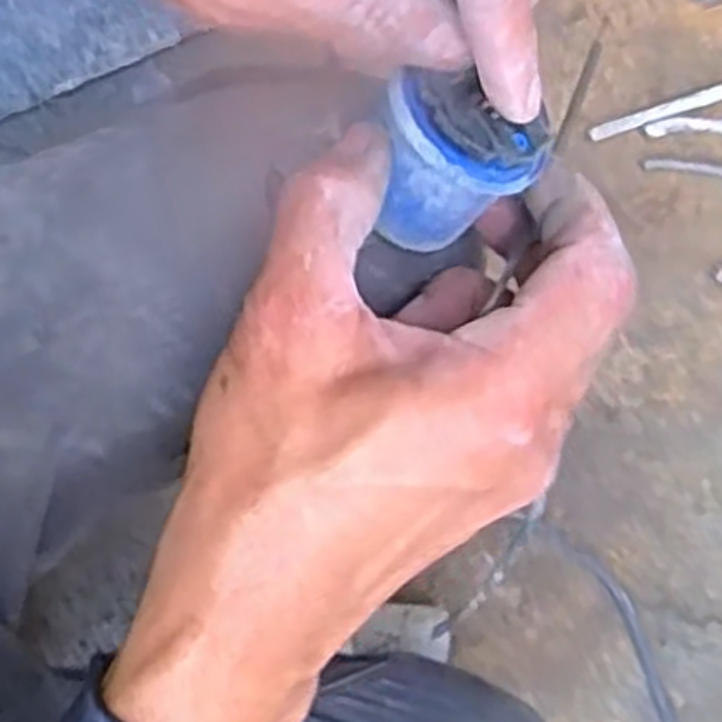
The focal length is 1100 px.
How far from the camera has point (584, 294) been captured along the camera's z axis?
27.1 centimetres

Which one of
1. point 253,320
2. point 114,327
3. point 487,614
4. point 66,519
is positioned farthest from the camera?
point 487,614

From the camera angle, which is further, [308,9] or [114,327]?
[114,327]

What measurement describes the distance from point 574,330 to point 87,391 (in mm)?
160

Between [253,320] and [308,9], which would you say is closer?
[308,9]

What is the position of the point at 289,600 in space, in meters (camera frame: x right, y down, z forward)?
(-0.017, 0.057, 0.270)

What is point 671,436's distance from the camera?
76.6 cm

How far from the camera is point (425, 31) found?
0.871ft

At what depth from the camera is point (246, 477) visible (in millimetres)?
266

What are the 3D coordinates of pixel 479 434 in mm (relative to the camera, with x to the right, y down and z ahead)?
(28, 17, 261)

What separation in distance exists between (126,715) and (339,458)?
77 millimetres

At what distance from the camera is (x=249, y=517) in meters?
0.263

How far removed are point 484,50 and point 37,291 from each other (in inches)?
6.38

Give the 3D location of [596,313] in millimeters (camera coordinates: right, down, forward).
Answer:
(58, -12, 271)

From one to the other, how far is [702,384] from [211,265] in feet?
1.745

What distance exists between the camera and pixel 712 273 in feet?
2.577

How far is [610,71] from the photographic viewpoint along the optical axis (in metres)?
0.829

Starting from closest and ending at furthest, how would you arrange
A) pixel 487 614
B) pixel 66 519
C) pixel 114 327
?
pixel 114 327, pixel 66 519, pixel 487 614

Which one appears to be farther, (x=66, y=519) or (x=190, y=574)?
(x=66, y=519)

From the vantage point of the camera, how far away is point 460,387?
26.2 cm

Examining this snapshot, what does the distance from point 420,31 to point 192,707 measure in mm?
170

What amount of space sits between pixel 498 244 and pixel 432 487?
0.306 feet

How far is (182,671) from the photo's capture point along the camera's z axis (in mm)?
264
